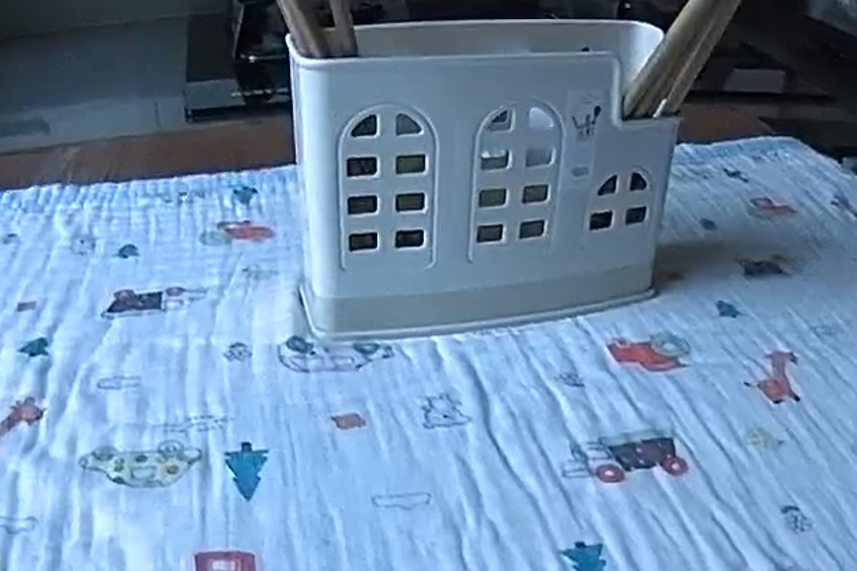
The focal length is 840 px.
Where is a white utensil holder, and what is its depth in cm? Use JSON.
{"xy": [474, 177], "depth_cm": 38.6}
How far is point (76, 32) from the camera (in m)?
1.06
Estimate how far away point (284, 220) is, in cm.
53.5
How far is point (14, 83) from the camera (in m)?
0.86
